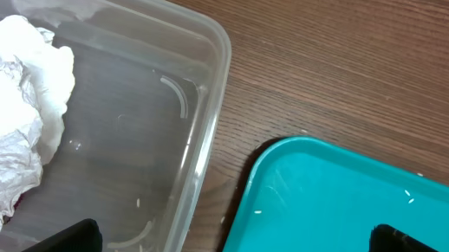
Q: Operator check: the crumpled tissue @ column 6, row 144 left or right of TCP?
A: left
Q: What's the approach distance from the fingertips to the crumpled tissue @ column 6, row 144? Report lengths in centimeters. Digits only.
A: 8.7
